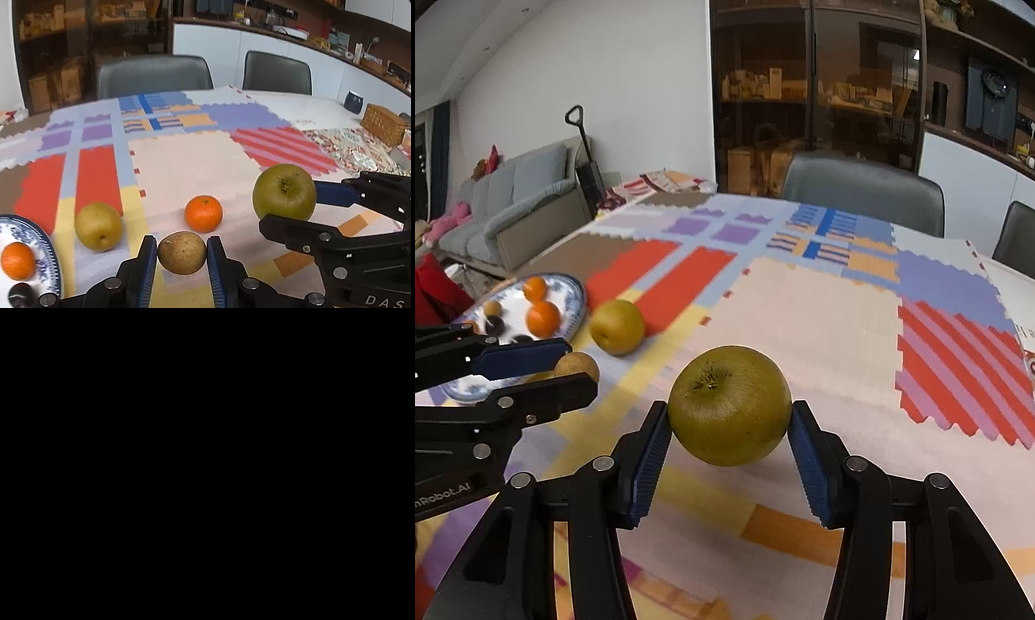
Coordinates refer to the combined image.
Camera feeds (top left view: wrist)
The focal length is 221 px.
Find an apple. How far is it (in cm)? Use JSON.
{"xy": [284, 192], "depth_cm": 13.8}
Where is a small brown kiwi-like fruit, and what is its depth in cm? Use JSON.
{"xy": [182, 253], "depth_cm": 10.9}
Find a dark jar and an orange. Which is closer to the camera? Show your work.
Dark jar: at (353, 101), depth ≈ 69.3 cm
Orange: at (203, 213), depth ≈ 22.3 cm
Comparison: 22.3 < 69.3
Answer: orange
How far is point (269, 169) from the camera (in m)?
0.154
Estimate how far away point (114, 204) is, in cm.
26.5
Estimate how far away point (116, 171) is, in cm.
31.4
